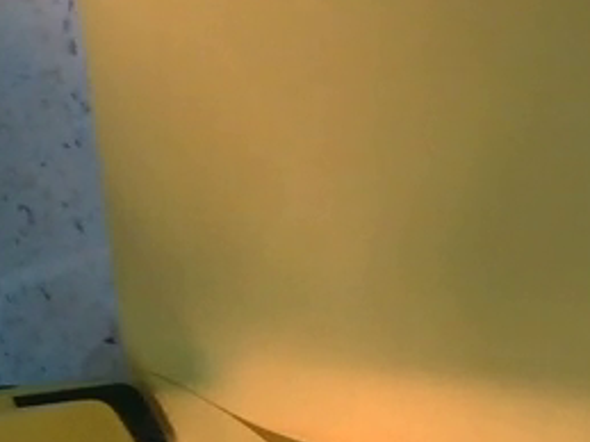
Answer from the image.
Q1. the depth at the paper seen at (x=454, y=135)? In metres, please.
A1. Roughly 0.09 m.

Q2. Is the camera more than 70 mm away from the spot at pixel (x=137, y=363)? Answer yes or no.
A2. Yes

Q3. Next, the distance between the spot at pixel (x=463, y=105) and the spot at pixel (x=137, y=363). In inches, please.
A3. Approximately 3 in.

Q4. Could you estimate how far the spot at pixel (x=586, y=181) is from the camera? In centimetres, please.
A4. Somewhere near 8 cm.

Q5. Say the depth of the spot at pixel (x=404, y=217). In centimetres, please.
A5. Roughly 10 cm.

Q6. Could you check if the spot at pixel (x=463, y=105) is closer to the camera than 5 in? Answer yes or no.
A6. Yes

